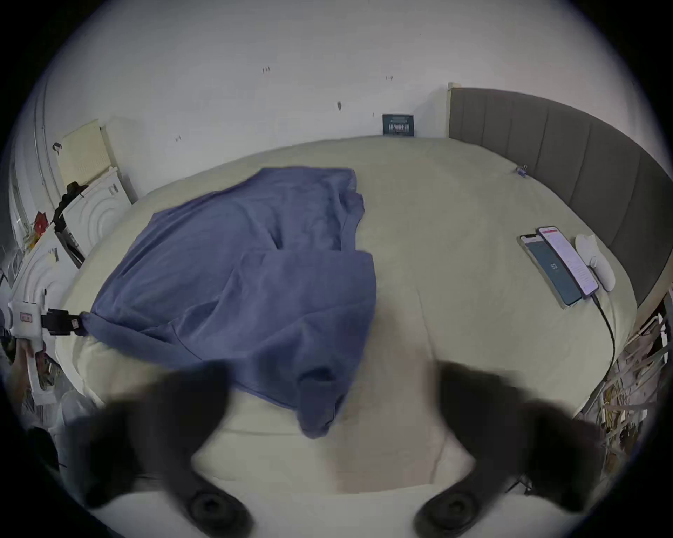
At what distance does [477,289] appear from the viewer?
0.614 feet

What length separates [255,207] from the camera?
0.386 meters

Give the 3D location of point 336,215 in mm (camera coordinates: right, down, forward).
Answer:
(0, -90, 327)

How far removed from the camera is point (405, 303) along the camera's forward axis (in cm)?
19.1

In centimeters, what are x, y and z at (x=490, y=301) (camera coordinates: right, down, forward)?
(16.8, 3.5, 17.4)

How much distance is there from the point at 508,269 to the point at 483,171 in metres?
0.372

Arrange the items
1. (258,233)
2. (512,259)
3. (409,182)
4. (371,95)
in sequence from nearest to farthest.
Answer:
(512,259) → (258,233) → (409,182) → (371,95)

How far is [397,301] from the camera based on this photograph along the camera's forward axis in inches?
7.61

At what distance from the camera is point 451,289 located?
19.3 centimetres

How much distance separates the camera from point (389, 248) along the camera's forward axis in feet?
0.798

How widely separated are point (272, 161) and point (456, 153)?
0.659 m

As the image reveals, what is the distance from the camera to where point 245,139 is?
86.8cm

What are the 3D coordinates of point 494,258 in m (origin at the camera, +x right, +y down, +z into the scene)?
(0.209, -0.015, 0.210)

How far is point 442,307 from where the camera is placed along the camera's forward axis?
0.595 ft

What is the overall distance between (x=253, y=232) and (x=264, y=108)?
0.899 meters

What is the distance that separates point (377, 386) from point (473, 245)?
8.58 inches

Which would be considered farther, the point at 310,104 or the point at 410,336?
the point at 310,104

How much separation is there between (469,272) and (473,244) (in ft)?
0.187

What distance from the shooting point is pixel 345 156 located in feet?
1.832

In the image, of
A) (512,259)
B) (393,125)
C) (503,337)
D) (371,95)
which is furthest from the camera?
(393,125)

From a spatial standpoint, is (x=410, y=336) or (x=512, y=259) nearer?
(x=410, y=336)

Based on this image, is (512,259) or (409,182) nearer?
(512,259)

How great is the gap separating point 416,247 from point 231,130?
1156mm
